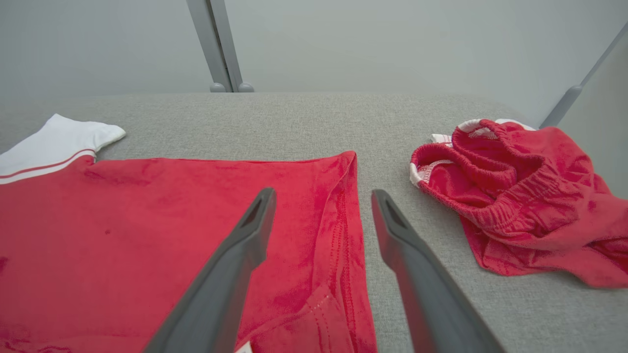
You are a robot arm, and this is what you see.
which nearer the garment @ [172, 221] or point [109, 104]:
The garment @ [172, 221].
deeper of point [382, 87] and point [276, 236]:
Point [382, 87].
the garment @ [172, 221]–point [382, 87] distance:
608 millimetres.
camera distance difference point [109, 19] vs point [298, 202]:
298 millimetres.
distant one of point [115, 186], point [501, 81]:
Point [501, 81].
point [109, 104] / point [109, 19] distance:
338 millimetres.
